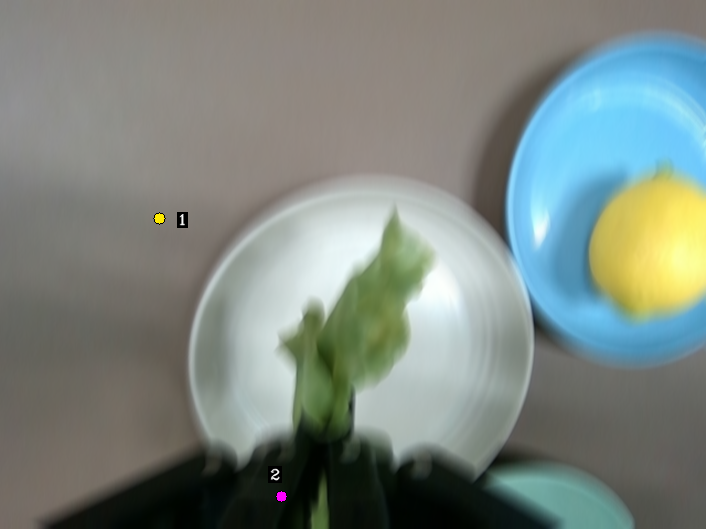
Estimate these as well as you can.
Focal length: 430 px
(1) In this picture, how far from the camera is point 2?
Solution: Approximately 0.091 m
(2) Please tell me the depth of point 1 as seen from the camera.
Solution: Approximately 0.234 m
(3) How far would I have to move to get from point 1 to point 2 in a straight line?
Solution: Approximately 0.187 m
